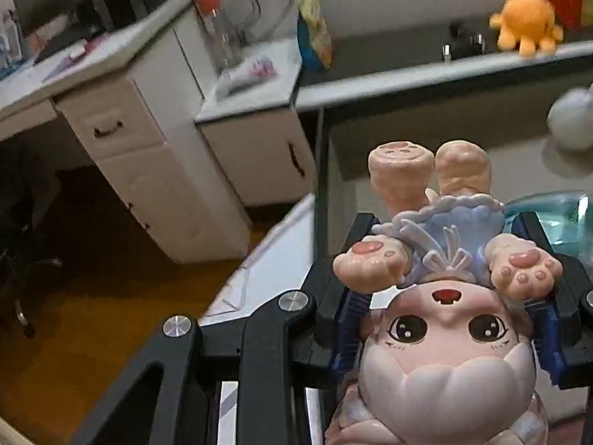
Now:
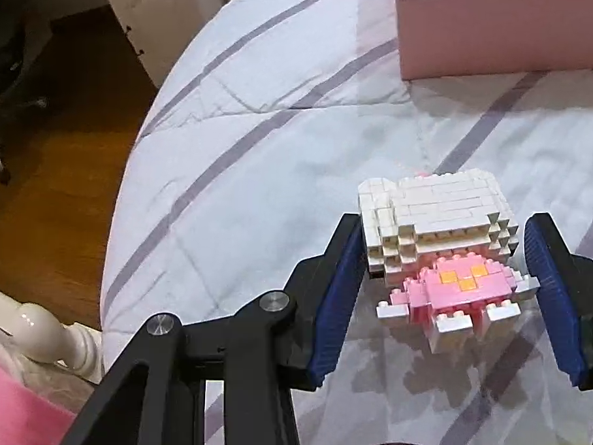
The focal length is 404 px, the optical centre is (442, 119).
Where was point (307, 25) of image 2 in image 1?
hidden
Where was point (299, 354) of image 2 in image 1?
on the gripper
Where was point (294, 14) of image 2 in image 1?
hidden
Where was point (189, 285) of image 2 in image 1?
out of view
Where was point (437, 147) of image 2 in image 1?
out of view
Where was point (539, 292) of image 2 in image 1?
on the gripper
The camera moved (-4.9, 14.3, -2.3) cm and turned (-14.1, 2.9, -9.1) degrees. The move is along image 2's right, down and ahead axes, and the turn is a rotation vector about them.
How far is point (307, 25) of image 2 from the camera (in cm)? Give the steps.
In image 1: hidden, so can't triangulate
Estimated depth ~ 20.5 cm
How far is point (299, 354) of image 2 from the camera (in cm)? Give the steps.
In image 1: it moves with the camera, so can't triangulate
Estimated depth ~ 6.3 cm
